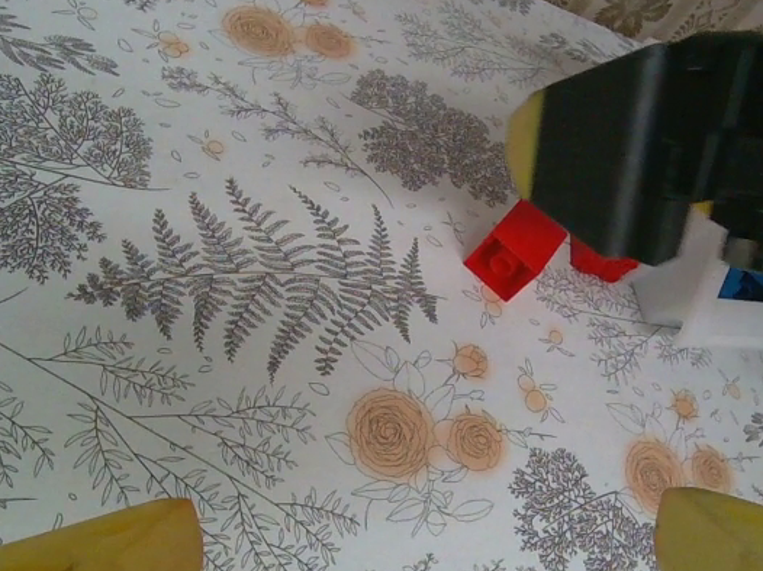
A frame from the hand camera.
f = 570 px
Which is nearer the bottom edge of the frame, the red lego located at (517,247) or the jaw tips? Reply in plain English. The jaw tips are closer to the bottom edge than the red lego located at (517,247).
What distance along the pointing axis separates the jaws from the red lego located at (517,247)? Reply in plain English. Only counting the approach direction, the red lego located at (517,247) is forward of the fingertip plane by 19.8 cm.
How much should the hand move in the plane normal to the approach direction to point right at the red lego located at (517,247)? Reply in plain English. The sideways and vertical offset from the gripper's axis to the red lego located at (517,247) is 4.7 cm to the right and 2.0 cm down.
